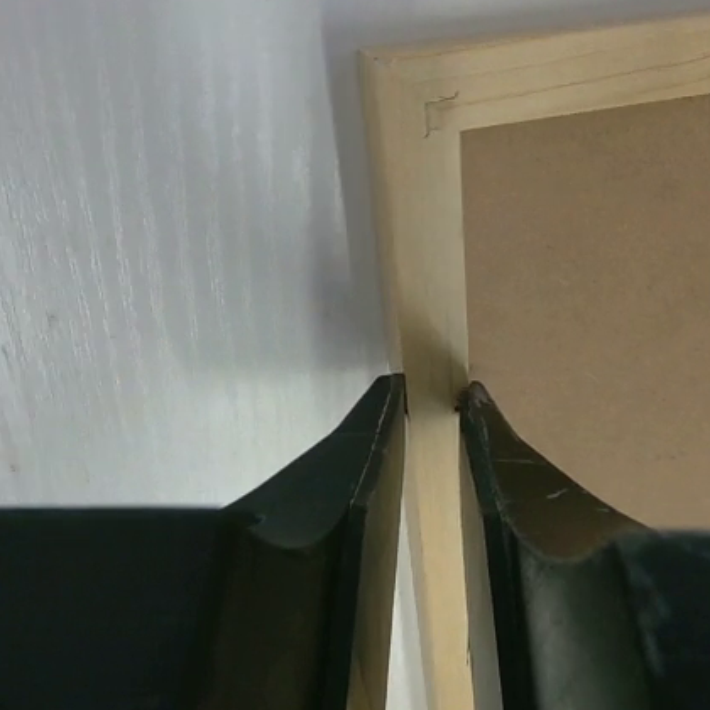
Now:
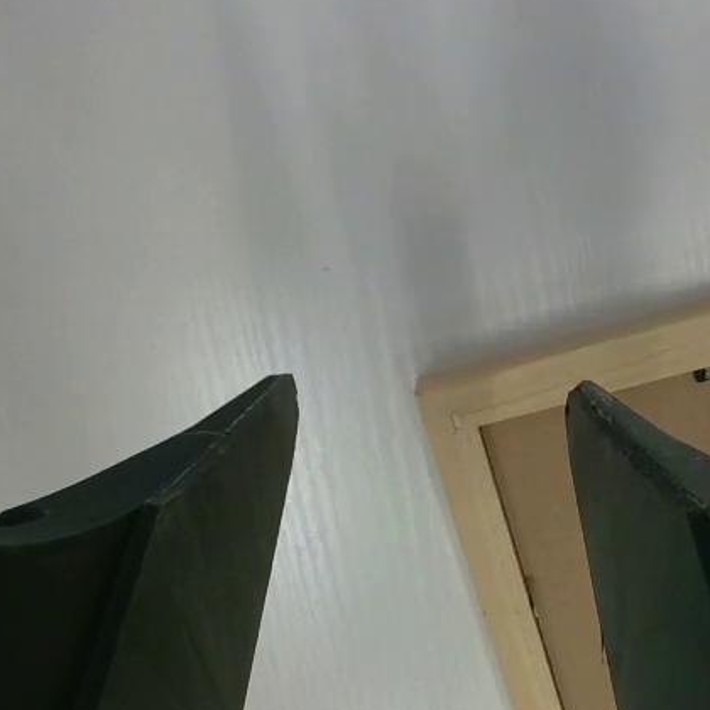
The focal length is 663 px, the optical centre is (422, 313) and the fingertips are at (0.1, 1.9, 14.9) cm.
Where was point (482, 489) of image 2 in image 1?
[443, 231]
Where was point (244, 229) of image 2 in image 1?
out of view
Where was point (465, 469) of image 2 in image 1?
[425, 198]
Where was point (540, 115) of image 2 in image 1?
out of view
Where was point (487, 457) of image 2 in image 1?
[461, 180]
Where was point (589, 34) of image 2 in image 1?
out of view
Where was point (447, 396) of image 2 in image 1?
[423, 75]
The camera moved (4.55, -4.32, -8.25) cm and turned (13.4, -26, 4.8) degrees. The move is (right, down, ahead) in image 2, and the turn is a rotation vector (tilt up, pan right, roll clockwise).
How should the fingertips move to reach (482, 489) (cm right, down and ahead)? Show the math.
Same point in image 1: (443, 231)
Lens distortion: small
With the camera's turn undone = (443, 231) rotated by (-13.4, 26, -4.8) degrees = (771, 373)
Shift in x = 771 - 482 = 289 px
Pixels from centre = 771 - 422 = 349 px
Depth = (focal length * move right - pixels from centre * move ahead) / shift = (663 * 4.55 - 349 * (-8.25)) / 289 = (3016.65 - (-2879.25)) / 289 = 5895.9 / 289 = 20.4 cm
Right of the camera = (x - centre x) * depth / focal length = (482 - 422) * 20.4 / 663 = 1.8 cm
Down from the camera = (y - centre y) * depth / focal length = (489 - 313) * 20.4 / 663 = 5.4 cm
Offset = (right, down, depth) - fingertips = (1.8, 5.4, 20.4) - (0.1, 1.9, 14.9) = (1.7, 3.5, 5.5) cm
Is that point where the fingertips would close? no
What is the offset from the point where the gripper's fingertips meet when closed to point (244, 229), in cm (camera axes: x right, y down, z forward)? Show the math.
Same point in image 1: out of view, so can't triangulate
Depth by eye: about 20.3 cm
Right of the camera = (x - centre x) * depth / focal length = (244 - 422) * 20.3 / 663 = -5.5 cm
Down from the camera = (y - centre y) * depth / focal length = (229 - 313) * 20.3 / 663 = -2.6 cm
Offset = (right, down, depth) - fingertips = (-5.5, -2.6, 20.3) - (0.1, 1.9, 14.9) = (-5.6, -4.5, 5.4) cm
Is that point where the fingertips would close? no
